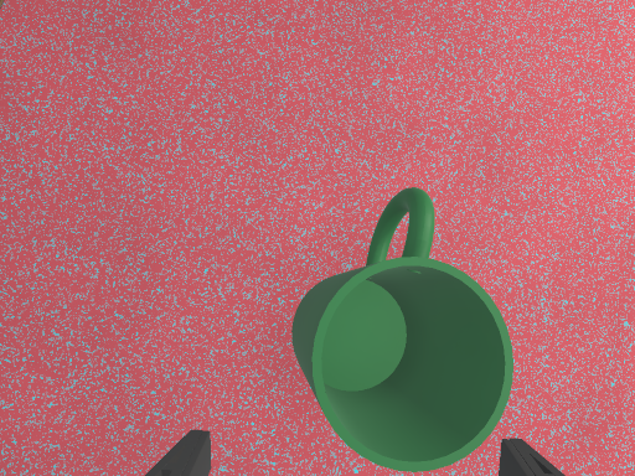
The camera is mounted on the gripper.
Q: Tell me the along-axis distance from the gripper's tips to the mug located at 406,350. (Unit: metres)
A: 0.110
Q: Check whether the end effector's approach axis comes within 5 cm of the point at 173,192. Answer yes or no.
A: no
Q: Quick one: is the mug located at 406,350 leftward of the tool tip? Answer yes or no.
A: no
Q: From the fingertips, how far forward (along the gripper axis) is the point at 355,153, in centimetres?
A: 14.5
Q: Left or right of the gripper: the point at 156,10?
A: left
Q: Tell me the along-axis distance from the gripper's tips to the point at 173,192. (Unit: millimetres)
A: 123
